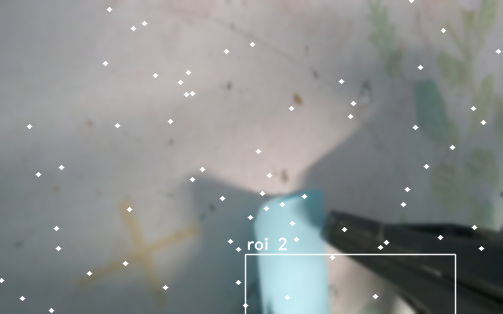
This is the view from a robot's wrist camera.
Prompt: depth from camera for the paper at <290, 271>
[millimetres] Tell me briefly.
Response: I'd say 98 mm.

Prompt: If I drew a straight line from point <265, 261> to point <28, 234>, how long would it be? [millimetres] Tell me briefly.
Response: Roughly 68 mm in a straight line.

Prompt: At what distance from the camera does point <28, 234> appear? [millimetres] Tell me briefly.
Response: It's roughly 63 mm from the lens.

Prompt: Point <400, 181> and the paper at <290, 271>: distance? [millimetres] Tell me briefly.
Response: Close to 84 mm.

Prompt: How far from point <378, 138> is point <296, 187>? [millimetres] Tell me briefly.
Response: Just about 57 mm.

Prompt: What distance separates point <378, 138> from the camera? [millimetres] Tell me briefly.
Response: Estimated at 126 mm.

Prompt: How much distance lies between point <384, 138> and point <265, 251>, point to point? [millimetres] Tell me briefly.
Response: 85 mm or so.

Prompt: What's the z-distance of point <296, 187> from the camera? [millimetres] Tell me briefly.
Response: Somewhere near 101 mm.

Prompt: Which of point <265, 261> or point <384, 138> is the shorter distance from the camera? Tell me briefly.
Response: Point <265, 261> is closest.

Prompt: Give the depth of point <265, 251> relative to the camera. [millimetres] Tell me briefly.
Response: I'd say 92 mm.

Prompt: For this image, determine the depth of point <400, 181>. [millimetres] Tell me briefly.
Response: Roughly 136 mm.

